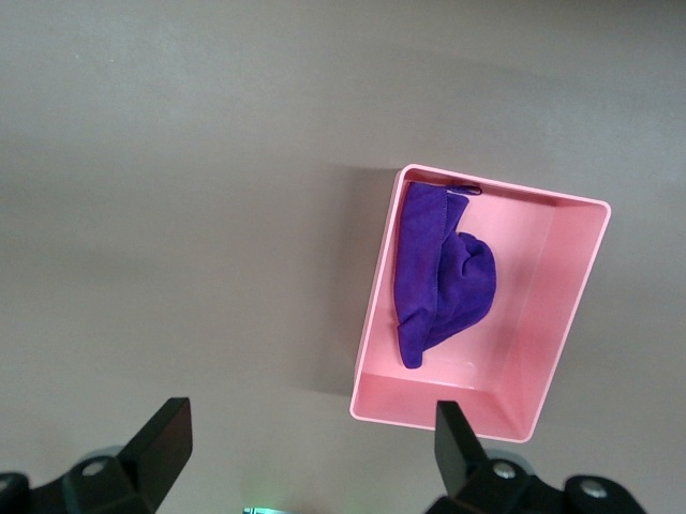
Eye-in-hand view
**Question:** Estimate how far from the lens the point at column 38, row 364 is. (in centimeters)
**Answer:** The distance between the lens and the point at column 38, row 364 is 60.8 cm.

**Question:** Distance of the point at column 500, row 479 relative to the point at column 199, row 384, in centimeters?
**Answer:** The Euclidean distance from the point at column 199, row 384 to the point at column 500, row 479 measures 59.6 cm.

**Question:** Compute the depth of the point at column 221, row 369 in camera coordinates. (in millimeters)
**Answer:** Seen from the camera, the point at column 221, row 369 lies at a depth of 614 mm.

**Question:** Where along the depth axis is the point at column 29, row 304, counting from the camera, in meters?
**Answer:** In camera coordinates, the point at column 29, row 304 has a depth of 0.582 m.

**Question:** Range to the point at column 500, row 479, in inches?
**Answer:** The point at column 500, row 479 lies at roughly 4.0 in from the camera.

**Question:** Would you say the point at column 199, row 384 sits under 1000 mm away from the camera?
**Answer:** yes

